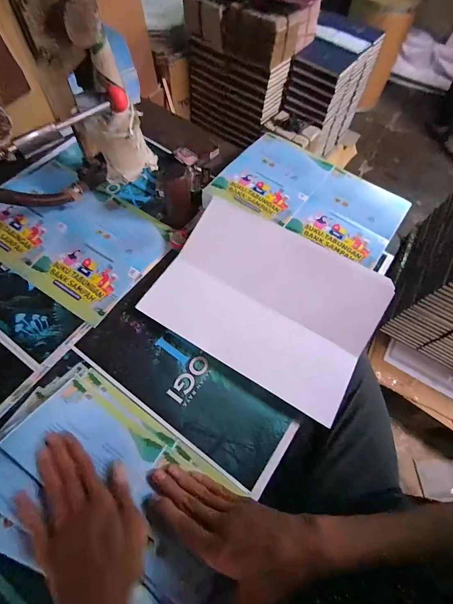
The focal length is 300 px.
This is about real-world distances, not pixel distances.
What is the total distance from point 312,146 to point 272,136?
86.0 cm

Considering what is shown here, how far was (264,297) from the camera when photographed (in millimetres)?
461

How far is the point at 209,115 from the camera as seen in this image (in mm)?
1477

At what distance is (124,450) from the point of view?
36.4 centimetres

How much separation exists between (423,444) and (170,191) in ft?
4.081

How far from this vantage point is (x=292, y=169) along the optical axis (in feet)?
1.806

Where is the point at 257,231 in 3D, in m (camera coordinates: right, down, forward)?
(0.049, -0.111, 0.473)

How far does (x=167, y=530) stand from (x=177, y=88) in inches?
65.40

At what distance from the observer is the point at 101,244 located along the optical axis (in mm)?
488

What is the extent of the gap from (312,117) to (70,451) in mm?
1507

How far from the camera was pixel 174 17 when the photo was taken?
4.033ft

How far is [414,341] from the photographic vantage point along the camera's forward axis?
1.111 meters

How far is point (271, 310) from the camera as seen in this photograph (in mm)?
457

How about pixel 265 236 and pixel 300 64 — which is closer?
pixel 265 236

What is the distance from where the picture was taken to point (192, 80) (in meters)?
1.391

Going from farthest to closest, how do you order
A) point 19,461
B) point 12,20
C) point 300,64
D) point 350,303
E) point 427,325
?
1. point 300,64
2. point 427,325
3. point 350,303
4. point 19,461
5. point 12,20

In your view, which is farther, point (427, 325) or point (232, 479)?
point (427, 325)

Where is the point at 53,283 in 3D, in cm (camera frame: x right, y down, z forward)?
(-26.7, -2.9, 46.4)

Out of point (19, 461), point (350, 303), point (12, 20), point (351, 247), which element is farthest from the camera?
point (351, 247)

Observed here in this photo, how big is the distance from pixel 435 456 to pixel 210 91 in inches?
70.08

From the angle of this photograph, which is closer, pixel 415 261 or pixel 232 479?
pixel 232 479

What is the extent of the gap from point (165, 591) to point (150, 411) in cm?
17.7

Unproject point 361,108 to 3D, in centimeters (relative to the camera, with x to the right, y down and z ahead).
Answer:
(92.8, -133.4, 207.4)
